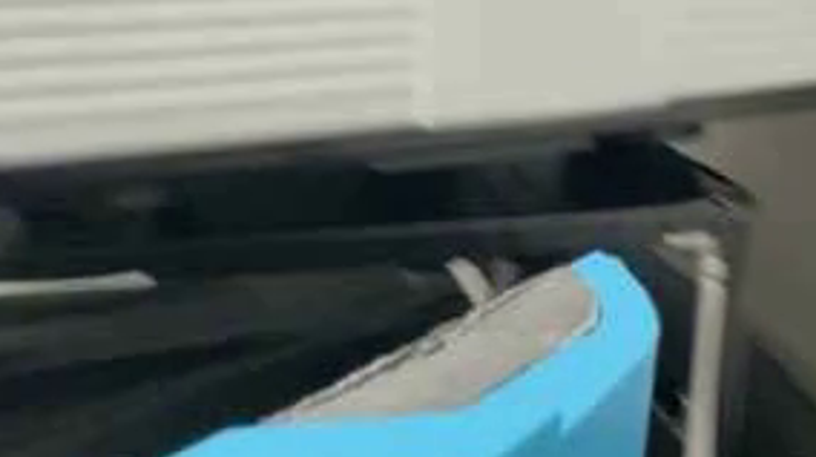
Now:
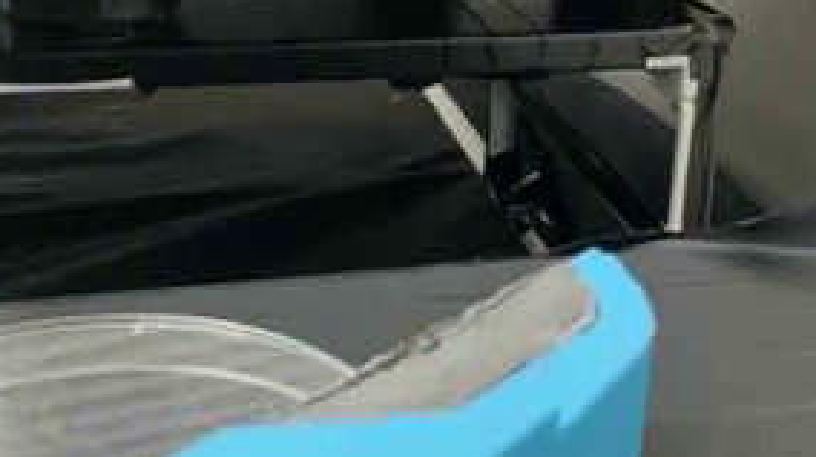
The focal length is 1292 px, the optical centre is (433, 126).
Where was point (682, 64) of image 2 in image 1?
[703, 241]
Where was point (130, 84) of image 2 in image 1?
[142, 277]
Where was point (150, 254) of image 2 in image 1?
[150, 417]
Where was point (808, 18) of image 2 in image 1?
out of view
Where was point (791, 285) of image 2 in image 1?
out of view
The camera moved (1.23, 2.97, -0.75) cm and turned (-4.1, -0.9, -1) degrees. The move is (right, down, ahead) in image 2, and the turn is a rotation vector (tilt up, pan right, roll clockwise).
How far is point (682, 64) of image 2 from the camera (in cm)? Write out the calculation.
Same point in image 1: (703, 241)
Lens distortion: small
Corrected for the turn = (703, 241) rotated by (4.1, 0.9, 1) degrees = (722, 153)
Parallax in y = 153 - 64 = 89 px
Pixels from centre = 153 - 126 = 27 px
Depth = (focal length · move down - pixels from centre · move ahead) / parallax = (1292 · 2.97 - 27 · (-0.75)) / 89 = (3837.24 - (-20.25)) / 89 = 3857.49 / 89 = 43.3 cm
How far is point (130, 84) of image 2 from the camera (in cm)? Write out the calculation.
Same point in image 1: (142, 277)
Lens distortion: small
Corrected for the turn = (142, 277) rotated by (4.1, 0.9, 1) degrees = (163, 179)
Parallax in y = 179 - 84 = 95 px
Pixels from centre = 179 - 126 = 53 px
Depth = (focal length · move down - pixels from centre · move ahead) / parallax = (1292 · 2.97 - 53 · (-0.75)) / 95 = (3837.24 - (-39.75)) / 95 = 3876.99 / 95 = 40.8 cm
